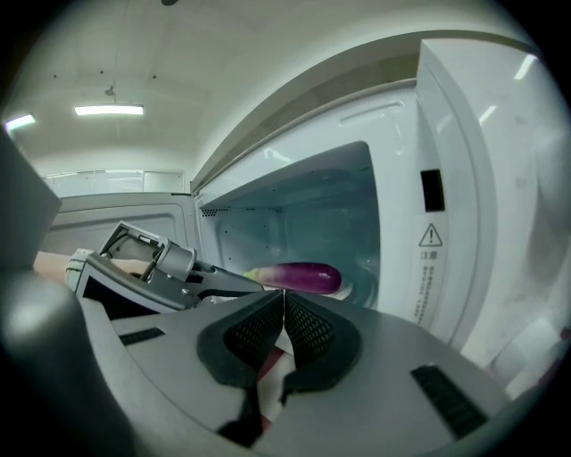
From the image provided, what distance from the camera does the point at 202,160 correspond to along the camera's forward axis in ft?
7.248

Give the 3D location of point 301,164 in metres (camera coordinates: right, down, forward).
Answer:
(0.012, -0.050, 0.104)

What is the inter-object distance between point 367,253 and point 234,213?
13.43 inches

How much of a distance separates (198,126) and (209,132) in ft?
3.019

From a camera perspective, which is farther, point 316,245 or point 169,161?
point 169,161

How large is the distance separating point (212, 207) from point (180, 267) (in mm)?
194

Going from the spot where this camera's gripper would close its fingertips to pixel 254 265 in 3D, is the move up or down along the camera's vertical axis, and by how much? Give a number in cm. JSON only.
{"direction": "down", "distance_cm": 5.7}

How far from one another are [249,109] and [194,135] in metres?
2.430

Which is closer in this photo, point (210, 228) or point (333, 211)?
point (210, 228)

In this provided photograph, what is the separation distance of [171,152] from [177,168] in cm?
42.2

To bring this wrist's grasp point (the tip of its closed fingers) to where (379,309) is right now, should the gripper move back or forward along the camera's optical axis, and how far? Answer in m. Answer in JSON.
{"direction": "back", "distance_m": 0.036}

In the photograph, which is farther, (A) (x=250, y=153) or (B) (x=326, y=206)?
(B) (x=326, y=206)

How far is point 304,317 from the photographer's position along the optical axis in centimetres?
7.9

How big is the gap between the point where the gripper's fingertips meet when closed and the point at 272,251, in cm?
31.1

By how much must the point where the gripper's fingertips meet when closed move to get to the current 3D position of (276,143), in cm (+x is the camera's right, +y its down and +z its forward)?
(-0.2, -12.6, 0.1)

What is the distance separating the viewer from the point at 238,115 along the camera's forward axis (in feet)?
4.459

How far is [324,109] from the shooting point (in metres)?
0.077

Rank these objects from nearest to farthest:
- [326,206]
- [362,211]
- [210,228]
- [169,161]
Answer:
[210,228], [362,211], [326,206], [169,161]

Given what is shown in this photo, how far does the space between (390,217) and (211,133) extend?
291.0cm

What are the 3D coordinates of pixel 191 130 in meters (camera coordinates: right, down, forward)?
(-2.289, -2.290, 2.442)

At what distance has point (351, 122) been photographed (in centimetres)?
6.9

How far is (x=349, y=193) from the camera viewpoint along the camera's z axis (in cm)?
30.5

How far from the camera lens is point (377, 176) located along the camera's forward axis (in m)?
0.066

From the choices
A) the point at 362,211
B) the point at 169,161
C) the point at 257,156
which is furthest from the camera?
the point at 169,161

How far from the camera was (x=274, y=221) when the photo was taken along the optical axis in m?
0.419

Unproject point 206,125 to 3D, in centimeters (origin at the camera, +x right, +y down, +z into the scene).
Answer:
(-162.3, -204.2, 212.5)

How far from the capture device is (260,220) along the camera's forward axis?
38.4 centimetres
